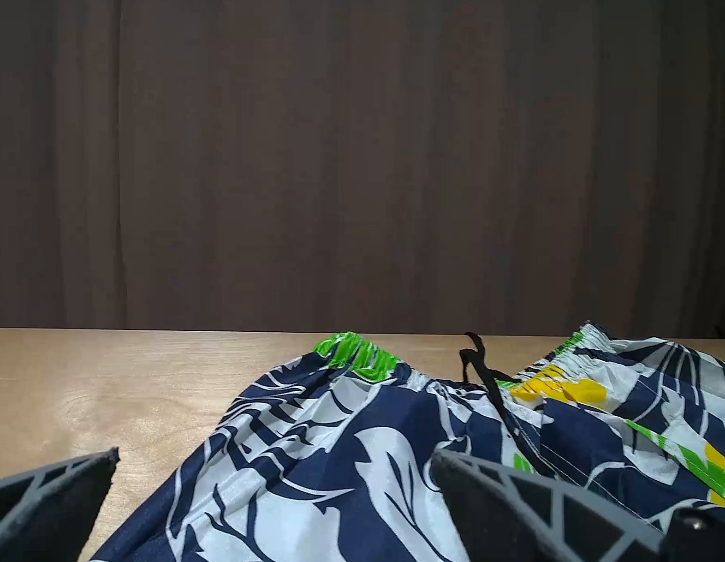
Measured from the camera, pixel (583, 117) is 1.068 metres away.
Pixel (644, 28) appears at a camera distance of 1.056 metres.
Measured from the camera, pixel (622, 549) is 0.064 metres away.
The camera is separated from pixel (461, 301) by 1.108 metres.
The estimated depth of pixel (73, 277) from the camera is 0.898 metres.
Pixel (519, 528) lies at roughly 0.077 metres from the camera.
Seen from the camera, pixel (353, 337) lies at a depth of 0.317 metres.
